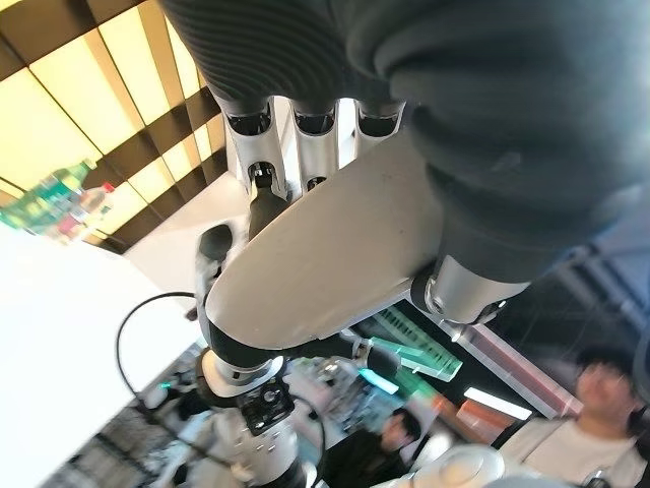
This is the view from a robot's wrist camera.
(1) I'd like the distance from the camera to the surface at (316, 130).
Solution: About 11.7 centimeters
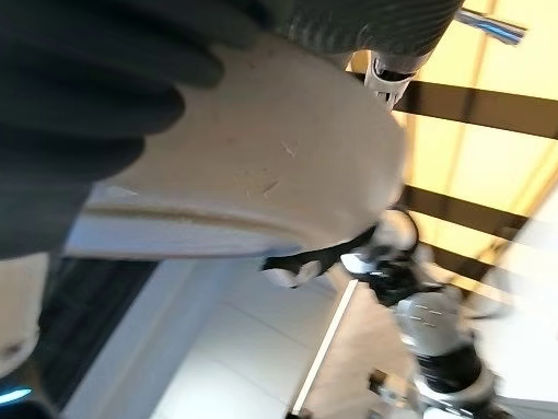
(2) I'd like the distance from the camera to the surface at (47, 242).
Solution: About 11.4 centimeters
